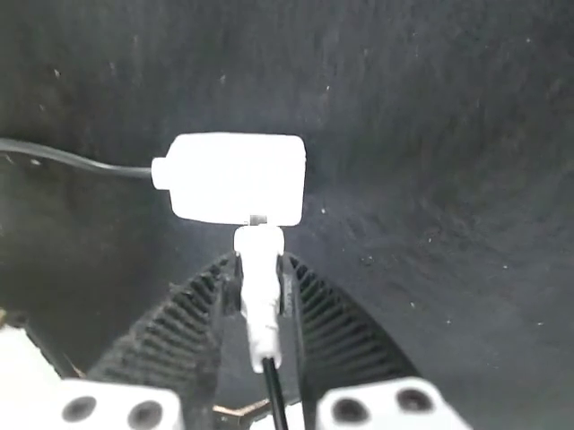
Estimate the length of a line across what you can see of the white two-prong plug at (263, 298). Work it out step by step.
True span ~ 1.2 cm
Endpoints: (240, 298), (281, 298)
Apparent span = 281 - 240 = 41 px
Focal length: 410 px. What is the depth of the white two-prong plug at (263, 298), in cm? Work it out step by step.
Depth = focal length * true span / apparent span = 410 * 1.2 / 41 = 12.0 cm
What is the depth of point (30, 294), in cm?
20.4
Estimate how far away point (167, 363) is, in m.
0.09
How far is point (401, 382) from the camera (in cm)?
7.9
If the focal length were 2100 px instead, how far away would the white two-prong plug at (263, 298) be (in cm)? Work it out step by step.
Depth = focal length * true span / apparent span = 2100 * 1.2 / 41 = 61.5 cm
